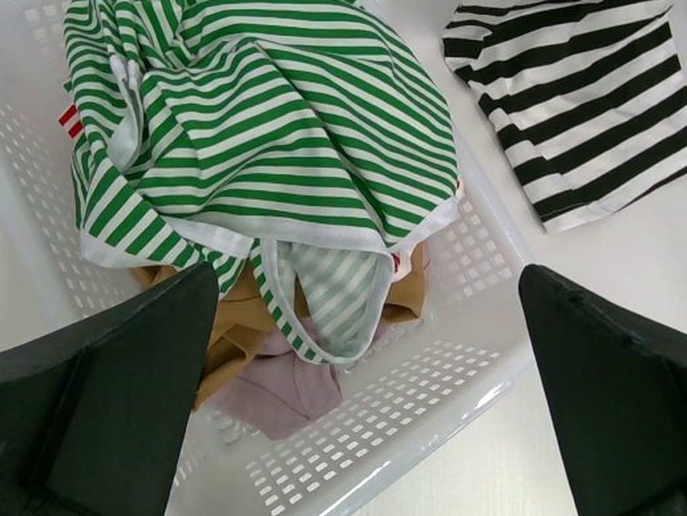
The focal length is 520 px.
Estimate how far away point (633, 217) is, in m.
0.524
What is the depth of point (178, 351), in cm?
11.9
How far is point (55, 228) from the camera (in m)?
0.280
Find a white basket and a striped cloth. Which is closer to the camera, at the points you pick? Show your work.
White basket: at (423, 385), depth ≈ 33.4 cm
Striped cloth: at (558, 80), depth ≈ 52.9 cm
Compare the depths: 33.4 < 52.9
Closer to the camera: white basket
